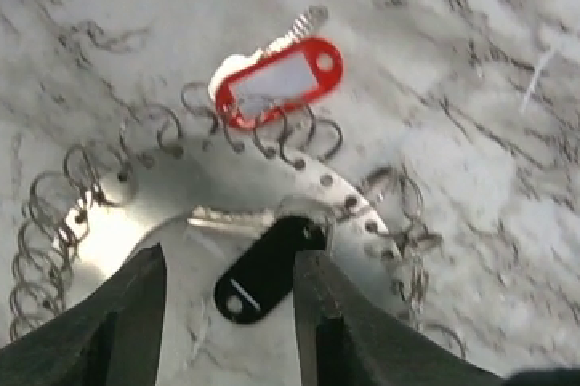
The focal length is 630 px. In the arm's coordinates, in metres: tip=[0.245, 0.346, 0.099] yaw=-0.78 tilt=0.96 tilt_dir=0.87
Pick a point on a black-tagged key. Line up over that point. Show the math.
Black-tagged key: pixel (257, 282)
Spot straight below the gripper: (260, 249)
Gap right in the picture ≈ -0.001 m
Gap up in the picture ≈ -0.012 m
Picture right, in the arm's axes = (cos(yaw), sin(yaw)) = (cos(-0.78), sin(-0.78)) = (0.711, -0.703)
Picture up, in the arm's axes = (-sin(yaw), cos(yaw)) = (0.703, 0.711)
Move = gap right × picture right + gap up × picture up = -0.001 × (0.711, -0.703) + (-0.012) × (0.703, 0.711) = (-0.009, -0.008) m
New position = tip + move = (0.245, 0.346) + (-0.009, -0.008) = (0.236, 0.338) m
Length of the move = √((-0.009)² + (-0.008)²) = 0.012 m
Lined up to begin with (within 0.02 m)? 0.012 < 0.02, so yes
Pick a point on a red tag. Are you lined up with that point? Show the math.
Red tag: pixel (284, 82)
Spot straight below the gripper: (260, 249)
Gap right in the picture ≈ 0.010 m
Gap up in the picture ≈ 0.061 m
Picture right, in the arm's axes = (cos(yaw), sin(yaw)) = (cos(-0.78), sin(-0.78)) = (0.711, -0.703)
Picture up, in the arm's axes = (-sin(yaw), cos(yaw)) = (0.703, 0.711)
Move = gap right × picture right + gap up × picture up = 0.010 × (0.711, -0.703) + 0.061 × (0.703, 0.711) = (0.050, 0.036) m
New position = tip + move = (0.245, 0.346) + (0.050, 0.036) = (0.295, 0.382) m
Length of the move = √(0.050² + 0.036²) = 0.062 m
Lined up (within 0.02 m)? 0.062 ≥ 0.02, so no
